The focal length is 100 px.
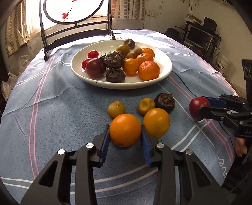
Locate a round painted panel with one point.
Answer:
(75, 14)

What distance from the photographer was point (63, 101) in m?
0.16

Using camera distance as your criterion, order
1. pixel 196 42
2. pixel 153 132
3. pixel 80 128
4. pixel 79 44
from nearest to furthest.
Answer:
pixel 153 132 < pixel 80 128 < pixel 79 44 < pixel 196 42

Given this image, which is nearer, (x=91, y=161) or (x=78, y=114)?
(x=91, y=161)

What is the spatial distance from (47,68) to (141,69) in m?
0.31

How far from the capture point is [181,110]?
0.16m

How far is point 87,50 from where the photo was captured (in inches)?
9.94

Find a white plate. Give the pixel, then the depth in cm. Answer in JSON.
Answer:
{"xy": [166, 69], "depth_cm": 19.3}

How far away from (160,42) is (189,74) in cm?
33.6

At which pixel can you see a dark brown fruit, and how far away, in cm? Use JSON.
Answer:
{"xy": [164, 102], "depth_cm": 14.5}

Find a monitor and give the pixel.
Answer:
(198, 36)

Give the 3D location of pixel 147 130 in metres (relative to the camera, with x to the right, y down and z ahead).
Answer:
(0.027, 0.032, 0.109)

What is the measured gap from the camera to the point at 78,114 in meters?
0.14

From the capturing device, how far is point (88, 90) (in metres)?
0.18

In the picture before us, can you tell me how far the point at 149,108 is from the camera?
13.6 cm

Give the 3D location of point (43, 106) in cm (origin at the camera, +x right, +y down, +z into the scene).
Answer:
(-16.9, 0.6, 14.8)

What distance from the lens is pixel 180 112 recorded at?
6.12 inches

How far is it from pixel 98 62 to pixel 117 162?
174mm

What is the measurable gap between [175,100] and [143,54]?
12.3cm

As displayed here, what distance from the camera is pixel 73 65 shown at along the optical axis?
0.19 meters

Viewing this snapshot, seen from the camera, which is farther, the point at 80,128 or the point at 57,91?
the point at 57,91
